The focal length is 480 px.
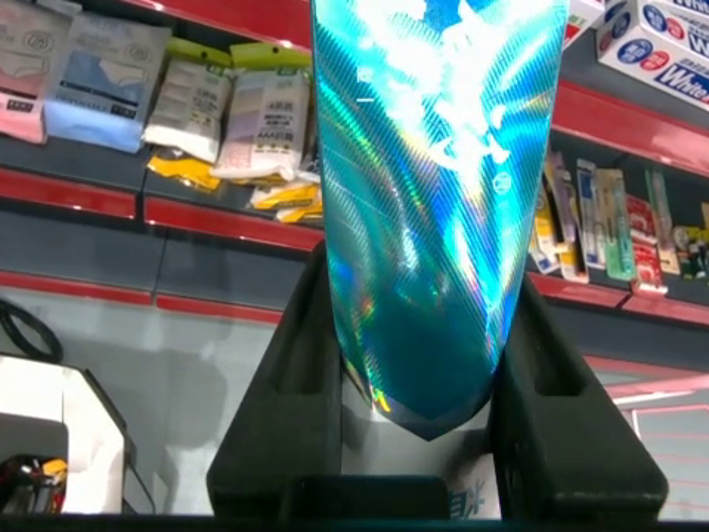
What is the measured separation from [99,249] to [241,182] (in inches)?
19.62

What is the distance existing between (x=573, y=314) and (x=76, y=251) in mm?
1247

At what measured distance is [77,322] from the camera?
3.569 ft

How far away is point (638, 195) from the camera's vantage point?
1009mm

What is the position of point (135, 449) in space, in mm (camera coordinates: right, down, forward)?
(-482, 403, 1061)

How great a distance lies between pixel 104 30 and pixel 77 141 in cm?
17.0

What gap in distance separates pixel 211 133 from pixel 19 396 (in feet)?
1.879

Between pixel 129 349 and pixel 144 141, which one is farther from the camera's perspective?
pixel 129 349

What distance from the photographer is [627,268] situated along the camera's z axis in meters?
0.930

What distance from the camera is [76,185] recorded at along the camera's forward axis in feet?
2.243

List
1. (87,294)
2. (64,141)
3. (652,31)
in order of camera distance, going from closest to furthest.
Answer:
(652,31), (64,141), (87,294)

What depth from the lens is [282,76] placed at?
0.740 m

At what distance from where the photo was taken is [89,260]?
103.3 centimetres

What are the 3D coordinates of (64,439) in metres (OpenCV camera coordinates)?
(-0.514, 0.307, 0.858)

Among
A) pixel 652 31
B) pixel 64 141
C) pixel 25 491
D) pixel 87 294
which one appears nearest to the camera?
pixel 652 31

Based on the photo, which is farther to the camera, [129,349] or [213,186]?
[129,349]

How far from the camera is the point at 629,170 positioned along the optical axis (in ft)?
3.347

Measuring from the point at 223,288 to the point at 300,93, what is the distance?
528 millimetres

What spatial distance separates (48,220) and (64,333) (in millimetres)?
249

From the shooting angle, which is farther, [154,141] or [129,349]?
[129,349]

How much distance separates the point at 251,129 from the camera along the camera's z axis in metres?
0.712

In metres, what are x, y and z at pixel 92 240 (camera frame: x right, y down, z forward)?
(-0.564, -0.054, 1.043)

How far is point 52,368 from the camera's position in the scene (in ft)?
2.802
